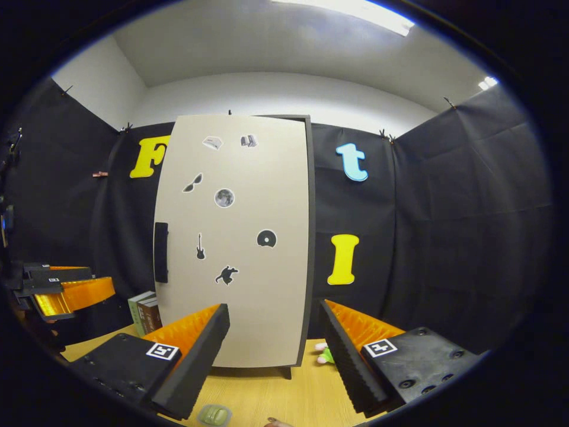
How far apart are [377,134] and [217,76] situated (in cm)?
136.1

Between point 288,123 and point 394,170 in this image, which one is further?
point 394,170

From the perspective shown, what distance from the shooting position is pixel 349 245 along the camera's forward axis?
0.928 meters

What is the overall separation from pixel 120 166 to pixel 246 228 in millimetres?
1148

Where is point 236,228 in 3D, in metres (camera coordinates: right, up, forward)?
(-0.100, -0.034, 0.384)

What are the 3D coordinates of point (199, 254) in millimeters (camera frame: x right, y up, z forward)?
(-175, -95, 357)

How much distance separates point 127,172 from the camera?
33.80 inches

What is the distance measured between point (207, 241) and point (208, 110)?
1.155 m

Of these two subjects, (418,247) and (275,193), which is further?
(418,247)

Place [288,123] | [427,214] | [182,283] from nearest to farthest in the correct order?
[182,283]
[288,123]
[427,214]

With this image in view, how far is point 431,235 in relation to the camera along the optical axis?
72.3 cm

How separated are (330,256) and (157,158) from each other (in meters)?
1.147

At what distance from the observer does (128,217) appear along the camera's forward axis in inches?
32.33

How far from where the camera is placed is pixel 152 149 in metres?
0.901

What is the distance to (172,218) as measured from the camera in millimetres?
357

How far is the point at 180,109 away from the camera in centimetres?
103.4

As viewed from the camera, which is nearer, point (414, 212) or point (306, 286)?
point (306, 286)

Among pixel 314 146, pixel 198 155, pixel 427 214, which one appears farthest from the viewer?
pixel 314 146

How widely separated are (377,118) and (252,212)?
1.318 metres

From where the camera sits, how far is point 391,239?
952mm

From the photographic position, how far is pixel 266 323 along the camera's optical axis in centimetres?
36.3

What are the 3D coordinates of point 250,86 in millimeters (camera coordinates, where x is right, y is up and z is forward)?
(-229, 1084, 1113)

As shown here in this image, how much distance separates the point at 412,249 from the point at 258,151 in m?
0.914
